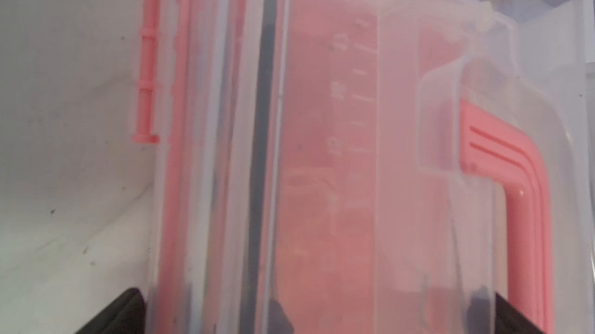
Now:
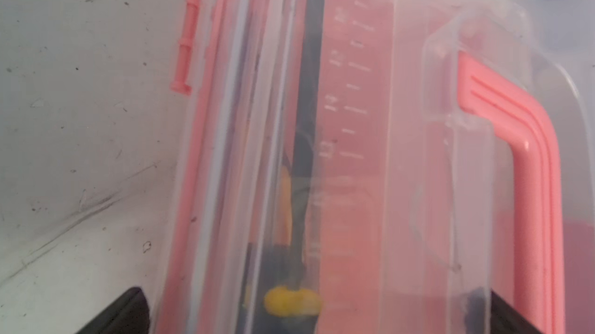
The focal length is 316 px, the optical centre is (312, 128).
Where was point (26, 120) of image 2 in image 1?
out of view
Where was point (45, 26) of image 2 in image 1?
out of view
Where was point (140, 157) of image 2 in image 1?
out of view
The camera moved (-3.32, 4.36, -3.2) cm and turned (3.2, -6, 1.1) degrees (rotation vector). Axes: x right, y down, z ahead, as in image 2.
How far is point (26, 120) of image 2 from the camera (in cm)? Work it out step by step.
Same point in image 1: out of view, so can't triangulate
Depth by eye ≈ 14.8 cm
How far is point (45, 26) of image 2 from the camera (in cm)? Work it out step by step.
Same point in image 1: out of view, so can't triangulate
Depth by eye ≈ 15.5 cm
